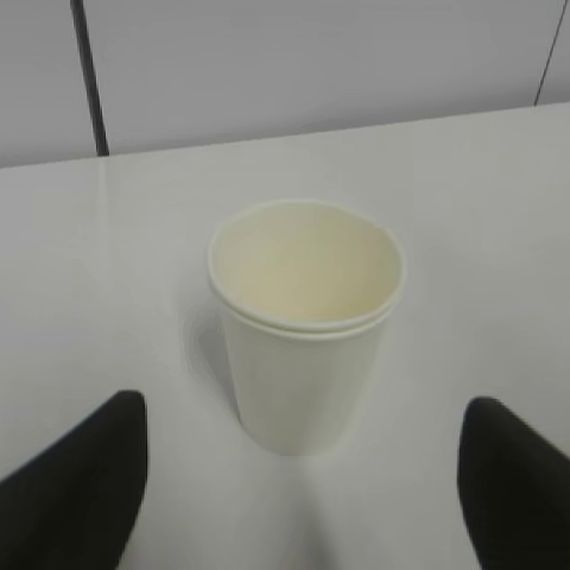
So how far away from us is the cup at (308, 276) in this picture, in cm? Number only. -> 25.9
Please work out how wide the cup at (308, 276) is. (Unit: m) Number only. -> 0.064
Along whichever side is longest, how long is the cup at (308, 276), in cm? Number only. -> 10.1
